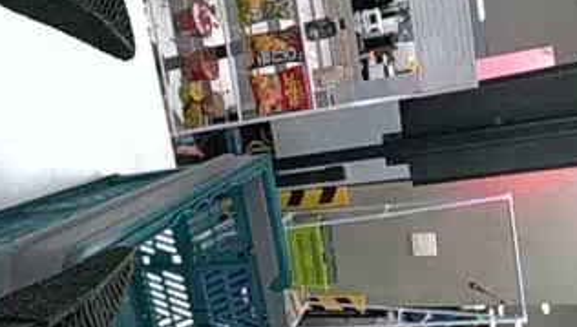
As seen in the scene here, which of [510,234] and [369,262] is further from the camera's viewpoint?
[369,262]

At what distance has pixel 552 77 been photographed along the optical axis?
1272 mm

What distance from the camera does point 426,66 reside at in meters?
1.449

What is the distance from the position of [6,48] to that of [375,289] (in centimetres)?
217.6

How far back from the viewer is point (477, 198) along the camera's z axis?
79.90 inches

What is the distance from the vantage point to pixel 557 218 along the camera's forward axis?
191.9 cm

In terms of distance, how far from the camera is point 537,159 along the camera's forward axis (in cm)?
132.1

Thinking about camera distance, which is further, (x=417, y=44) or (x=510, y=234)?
(x=510, y=234)

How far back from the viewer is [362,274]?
228.6cm

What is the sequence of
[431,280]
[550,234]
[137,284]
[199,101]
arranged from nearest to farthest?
[137,284]
[199,101]
[550,234]
[431,280]

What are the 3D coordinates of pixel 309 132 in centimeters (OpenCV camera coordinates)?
(11.9, -17.5, 221.5)

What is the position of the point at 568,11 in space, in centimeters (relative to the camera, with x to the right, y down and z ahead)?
(249.7, -135.0, 344.2)

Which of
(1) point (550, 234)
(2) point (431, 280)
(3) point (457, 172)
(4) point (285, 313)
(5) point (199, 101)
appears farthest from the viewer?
(2) point (431, 280)

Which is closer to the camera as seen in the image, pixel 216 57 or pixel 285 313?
pixel 285 313

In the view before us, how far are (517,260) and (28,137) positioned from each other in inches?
78.39

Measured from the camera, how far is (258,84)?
1.506 meters

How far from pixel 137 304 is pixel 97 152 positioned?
0.756ft

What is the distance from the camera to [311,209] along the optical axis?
2266 millimetres

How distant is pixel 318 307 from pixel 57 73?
2165 mm

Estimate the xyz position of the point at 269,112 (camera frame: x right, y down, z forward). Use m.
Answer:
(-0.072, -0.196, 1.511)

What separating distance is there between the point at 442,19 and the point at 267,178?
121.3cm

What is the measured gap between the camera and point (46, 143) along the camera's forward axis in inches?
18.65

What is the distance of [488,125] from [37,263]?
4.349 feet
